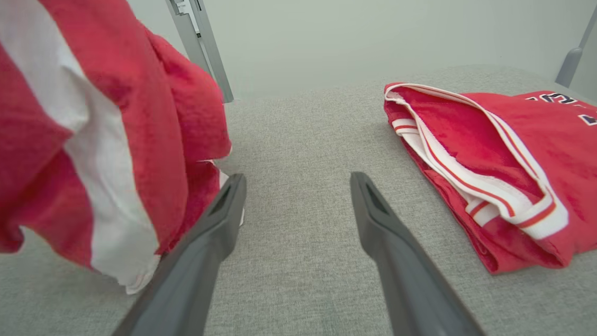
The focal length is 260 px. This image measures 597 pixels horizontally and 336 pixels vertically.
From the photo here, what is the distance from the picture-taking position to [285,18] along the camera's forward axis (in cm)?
60.3

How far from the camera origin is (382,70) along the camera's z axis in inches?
27.58

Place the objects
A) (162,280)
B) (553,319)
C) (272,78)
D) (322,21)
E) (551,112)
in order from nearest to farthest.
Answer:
(162,280), (553,319), (551,112), (322,21), (272,78)

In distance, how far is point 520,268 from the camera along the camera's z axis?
162 mm

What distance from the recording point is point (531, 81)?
1.156 feet

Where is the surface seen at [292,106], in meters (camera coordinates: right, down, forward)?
(-0.010, -0.087, 0.366)

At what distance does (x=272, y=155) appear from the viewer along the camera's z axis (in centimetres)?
27.5

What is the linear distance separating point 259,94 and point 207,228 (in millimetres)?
689

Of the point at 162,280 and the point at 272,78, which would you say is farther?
the point at 272,78

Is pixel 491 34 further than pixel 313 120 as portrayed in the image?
Yes

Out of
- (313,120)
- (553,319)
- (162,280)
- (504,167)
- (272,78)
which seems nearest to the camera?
(162,280)

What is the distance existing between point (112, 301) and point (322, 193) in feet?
0.575

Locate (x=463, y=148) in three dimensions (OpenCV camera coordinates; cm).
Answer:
(13.8, -1.6, 22.4)

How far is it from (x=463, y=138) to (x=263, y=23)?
0.545 metres

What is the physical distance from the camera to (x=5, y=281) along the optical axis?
19.9 cm

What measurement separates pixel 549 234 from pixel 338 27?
2.017 ft

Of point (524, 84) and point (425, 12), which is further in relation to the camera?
point (425, 12)

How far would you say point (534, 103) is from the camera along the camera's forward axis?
0.228 metres

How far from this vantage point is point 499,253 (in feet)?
0.531

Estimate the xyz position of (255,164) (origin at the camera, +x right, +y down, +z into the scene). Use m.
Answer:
(-0.045, -0.004, 0.267)

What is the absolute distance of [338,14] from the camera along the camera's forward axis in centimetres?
60.6

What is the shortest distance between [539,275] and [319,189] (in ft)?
0.505

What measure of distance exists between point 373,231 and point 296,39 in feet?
2.126
